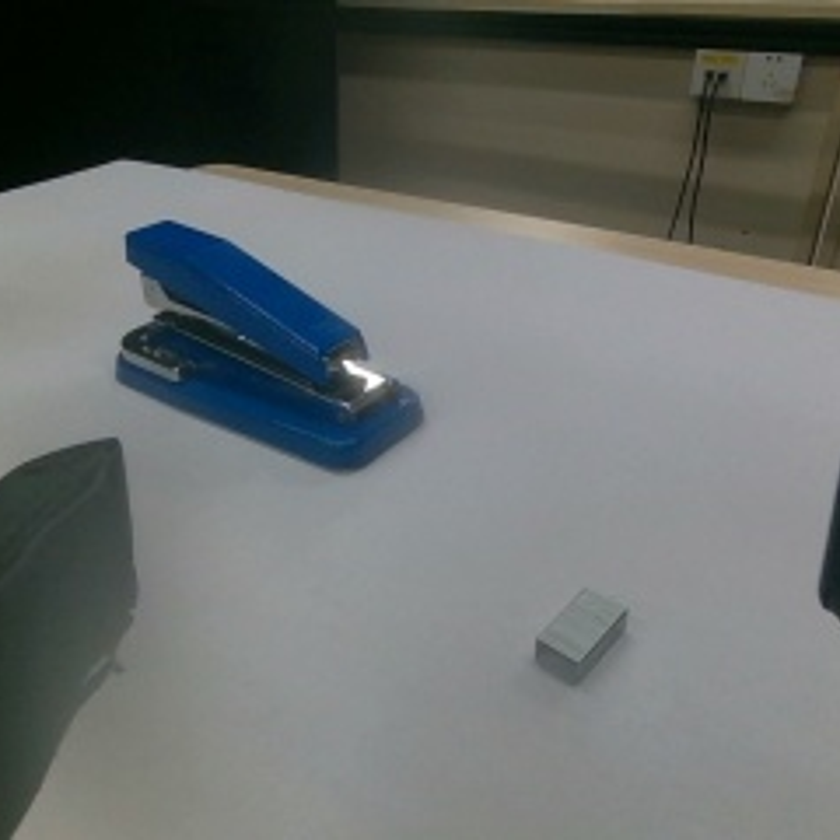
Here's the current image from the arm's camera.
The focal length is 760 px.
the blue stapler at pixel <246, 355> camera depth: 287 millimeters.
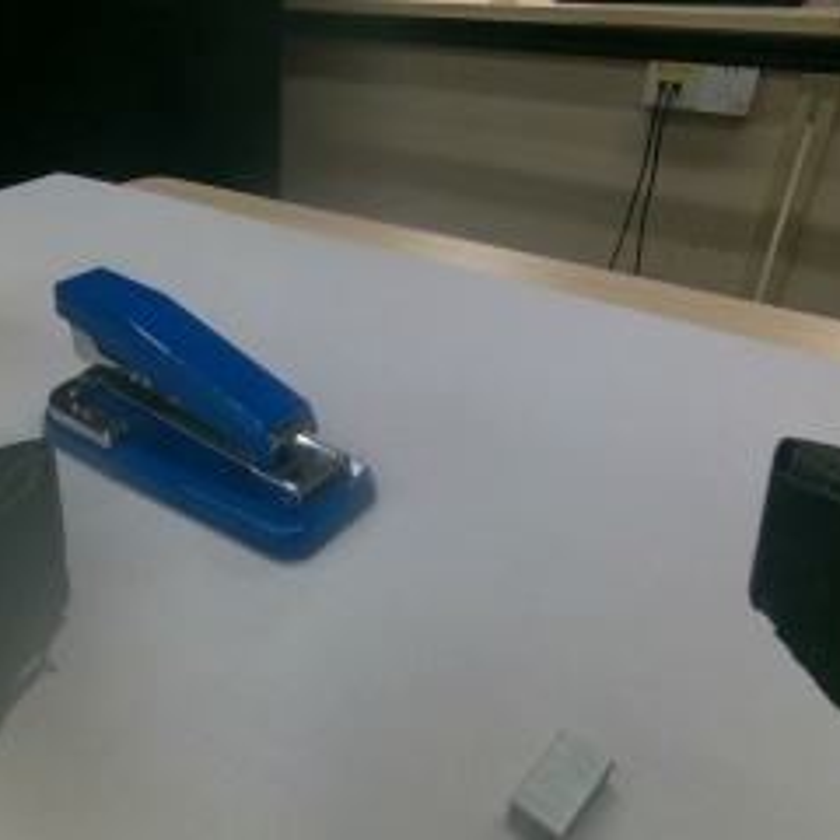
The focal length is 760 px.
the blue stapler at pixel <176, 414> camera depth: 266 millimeters.
